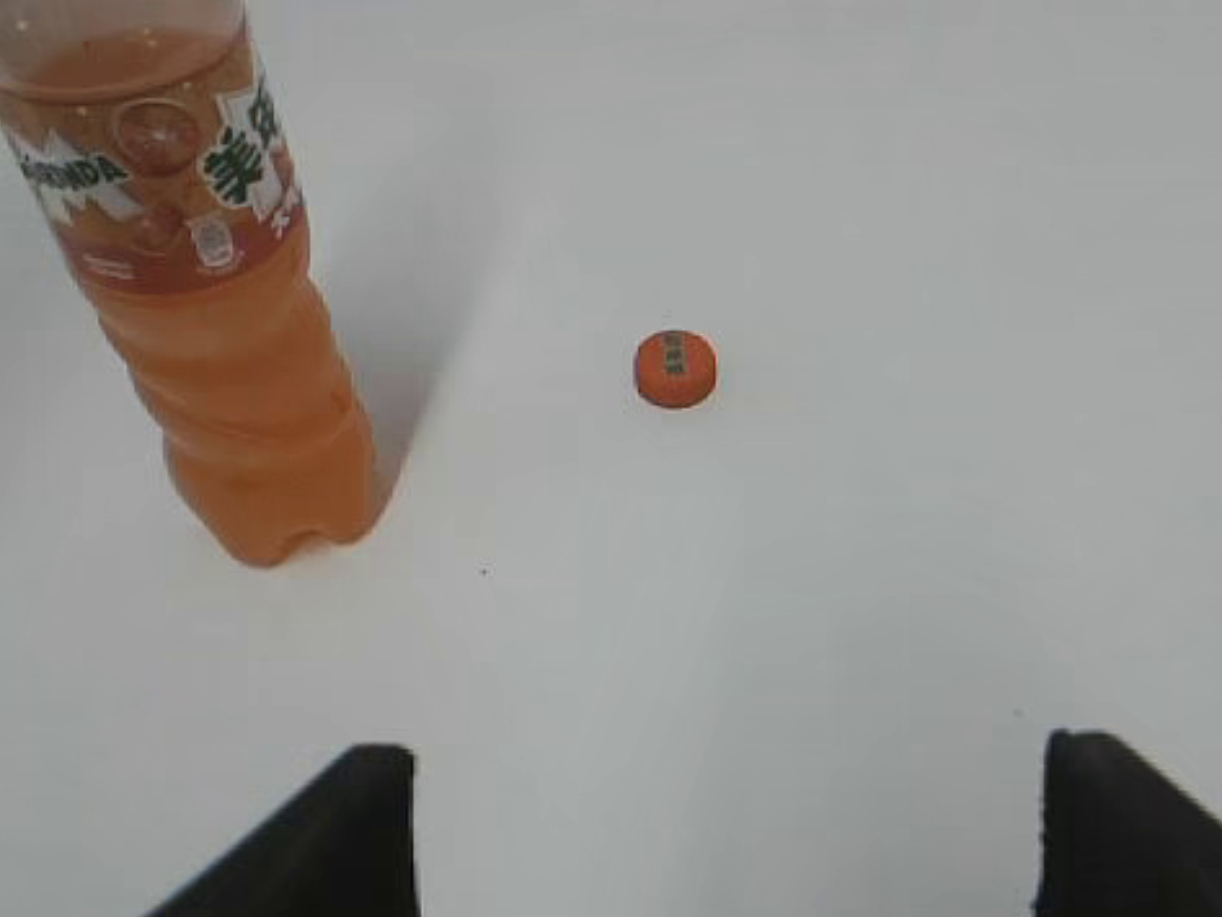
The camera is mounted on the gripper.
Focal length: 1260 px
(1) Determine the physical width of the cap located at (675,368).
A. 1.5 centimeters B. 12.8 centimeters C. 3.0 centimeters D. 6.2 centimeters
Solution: C. 3.0 centimeters
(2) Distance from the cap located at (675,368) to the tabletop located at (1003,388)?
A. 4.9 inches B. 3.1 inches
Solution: A. 4.9 inches
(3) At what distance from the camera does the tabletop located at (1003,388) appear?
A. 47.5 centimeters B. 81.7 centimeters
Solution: A. 47.5 centimeters
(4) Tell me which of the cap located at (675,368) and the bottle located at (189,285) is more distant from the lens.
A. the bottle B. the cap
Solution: B. the cap
